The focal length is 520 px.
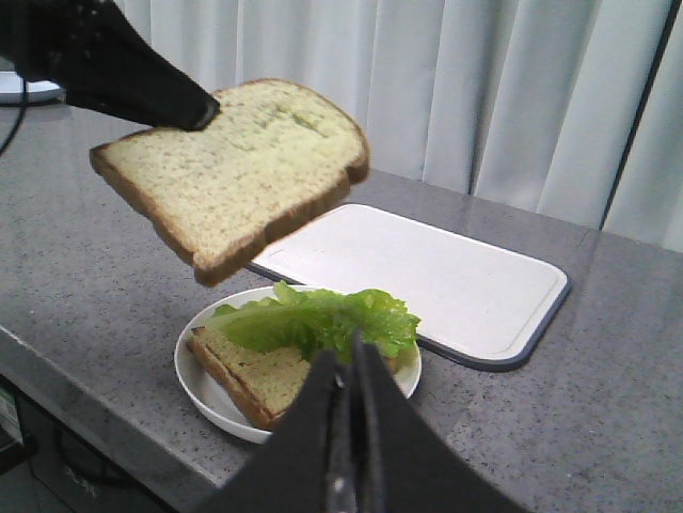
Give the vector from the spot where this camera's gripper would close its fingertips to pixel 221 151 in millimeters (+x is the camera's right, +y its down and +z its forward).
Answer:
(-70, -85, 186)

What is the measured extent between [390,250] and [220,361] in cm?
28.7

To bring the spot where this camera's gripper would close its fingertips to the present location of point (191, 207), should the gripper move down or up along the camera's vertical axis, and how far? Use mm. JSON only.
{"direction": "up", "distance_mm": 51}

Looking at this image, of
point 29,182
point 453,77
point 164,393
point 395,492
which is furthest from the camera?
point 453,77

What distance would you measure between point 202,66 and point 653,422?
0.99m

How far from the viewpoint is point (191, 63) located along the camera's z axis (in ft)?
3.59

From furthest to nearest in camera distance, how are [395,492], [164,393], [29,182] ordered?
1. [29,182]
2. [164,393]
3. [395,492]

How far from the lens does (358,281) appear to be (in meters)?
0.54

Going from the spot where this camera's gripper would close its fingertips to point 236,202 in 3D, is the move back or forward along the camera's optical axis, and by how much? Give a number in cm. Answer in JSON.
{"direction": "forward", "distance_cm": 16.1}

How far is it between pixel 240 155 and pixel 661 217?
2.085 feet

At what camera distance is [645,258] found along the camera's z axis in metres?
0.67

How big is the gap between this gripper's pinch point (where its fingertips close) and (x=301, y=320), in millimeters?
290

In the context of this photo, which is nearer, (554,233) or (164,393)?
(164,393)

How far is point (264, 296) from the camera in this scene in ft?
1.53

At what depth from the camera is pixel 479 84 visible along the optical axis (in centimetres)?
78.3

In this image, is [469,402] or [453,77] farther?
[453,77]

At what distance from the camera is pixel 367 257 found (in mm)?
589

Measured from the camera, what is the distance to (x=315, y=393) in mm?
91

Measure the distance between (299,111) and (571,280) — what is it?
0.41 metres

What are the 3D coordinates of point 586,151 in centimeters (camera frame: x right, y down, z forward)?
(34.1, -12.8, 72.8)

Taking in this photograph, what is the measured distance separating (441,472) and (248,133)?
0.27 meters

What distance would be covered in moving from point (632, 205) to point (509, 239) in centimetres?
18.5

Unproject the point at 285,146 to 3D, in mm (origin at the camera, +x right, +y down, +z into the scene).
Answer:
(-31, -57, 309)

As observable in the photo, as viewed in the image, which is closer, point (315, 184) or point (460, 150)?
point (315, 184)

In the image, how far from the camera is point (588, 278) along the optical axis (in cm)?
60.6

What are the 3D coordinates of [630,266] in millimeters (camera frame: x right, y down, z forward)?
(355, 27, 646)

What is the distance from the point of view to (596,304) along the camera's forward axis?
551 mm
